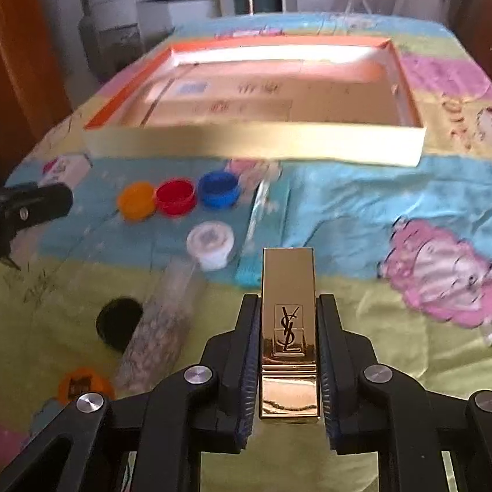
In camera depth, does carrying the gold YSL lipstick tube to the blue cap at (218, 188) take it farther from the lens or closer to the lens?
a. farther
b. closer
a
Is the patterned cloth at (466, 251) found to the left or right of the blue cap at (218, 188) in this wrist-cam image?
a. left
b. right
b
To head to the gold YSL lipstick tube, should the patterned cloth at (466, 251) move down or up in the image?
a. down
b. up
a
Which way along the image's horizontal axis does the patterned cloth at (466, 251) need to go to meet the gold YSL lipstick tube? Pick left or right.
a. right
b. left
b
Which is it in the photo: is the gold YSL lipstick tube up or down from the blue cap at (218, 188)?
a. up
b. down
b
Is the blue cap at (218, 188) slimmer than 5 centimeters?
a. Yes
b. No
a
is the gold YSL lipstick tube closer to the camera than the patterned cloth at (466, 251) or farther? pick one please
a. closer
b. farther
a
